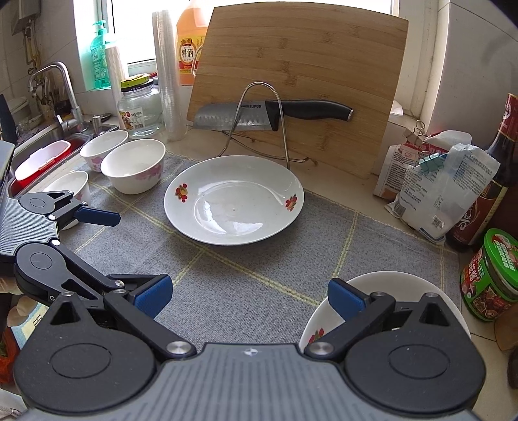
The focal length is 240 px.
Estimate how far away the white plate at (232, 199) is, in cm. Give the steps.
Actual size ≈ 17.8 cm
Edge pixels: (164, 200), (303, 200)
Size in the image = 303 − 164 = 139 px
Distance = focal length × actual size ÷ size in the image = 240 × 17.8 ÷ 139 = 30.7 cm
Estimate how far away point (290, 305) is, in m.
0.23
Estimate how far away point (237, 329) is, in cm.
21.1
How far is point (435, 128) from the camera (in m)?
0.28
